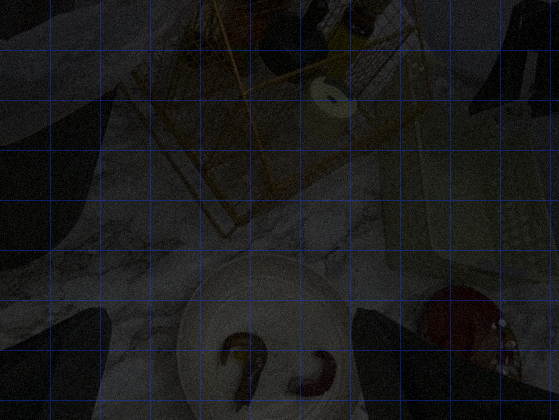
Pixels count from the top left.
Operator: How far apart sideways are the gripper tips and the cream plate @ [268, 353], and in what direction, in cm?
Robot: right: 2.6 centimeters
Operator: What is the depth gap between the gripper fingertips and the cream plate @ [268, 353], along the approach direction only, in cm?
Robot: approx. 12.9 centimeters
